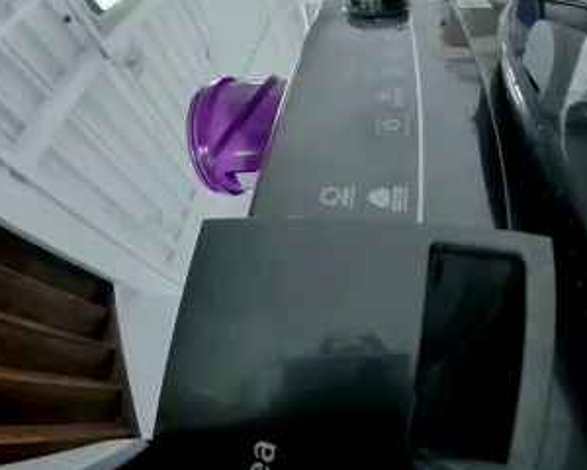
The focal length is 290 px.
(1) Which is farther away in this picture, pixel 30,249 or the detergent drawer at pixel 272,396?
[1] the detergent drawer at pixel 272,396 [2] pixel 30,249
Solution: 2
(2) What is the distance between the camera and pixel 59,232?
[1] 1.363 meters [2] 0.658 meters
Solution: 1
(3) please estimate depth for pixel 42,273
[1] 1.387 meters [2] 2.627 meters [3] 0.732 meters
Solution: 1
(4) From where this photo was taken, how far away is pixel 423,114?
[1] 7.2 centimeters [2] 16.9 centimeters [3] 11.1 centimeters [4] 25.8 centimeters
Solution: 2
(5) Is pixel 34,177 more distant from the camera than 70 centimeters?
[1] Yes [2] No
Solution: 1
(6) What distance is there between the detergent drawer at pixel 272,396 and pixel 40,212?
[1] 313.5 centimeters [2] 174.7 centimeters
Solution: 2
